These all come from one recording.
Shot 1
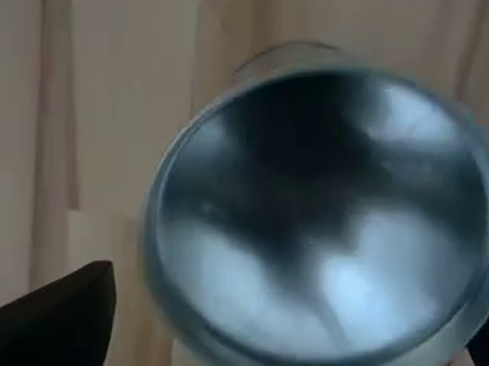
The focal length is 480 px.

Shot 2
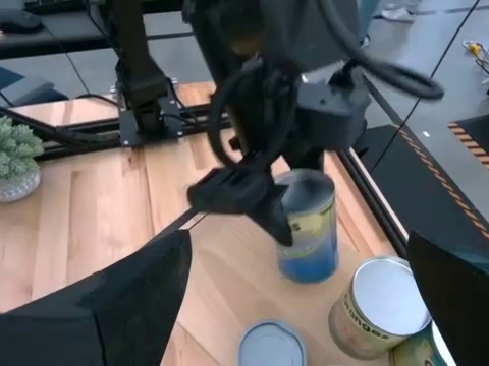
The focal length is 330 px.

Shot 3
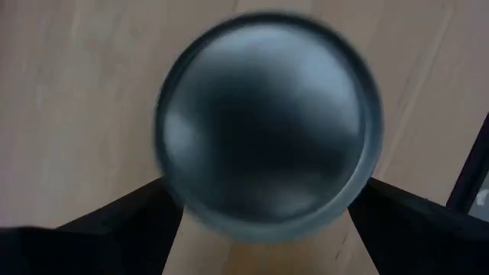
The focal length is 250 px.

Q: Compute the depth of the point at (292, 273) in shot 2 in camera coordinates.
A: That's 34.1 centimeters.
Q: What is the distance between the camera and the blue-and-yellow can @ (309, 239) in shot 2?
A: 30.5 centimeters or so.
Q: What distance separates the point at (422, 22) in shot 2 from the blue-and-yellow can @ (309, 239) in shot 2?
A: 344.1 centimeters
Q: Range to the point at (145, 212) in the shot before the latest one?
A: That's 60.4 centimeters.
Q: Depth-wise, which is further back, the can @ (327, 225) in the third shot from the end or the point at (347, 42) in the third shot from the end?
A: That would be the point at (347, 42) in the third shot from the end.
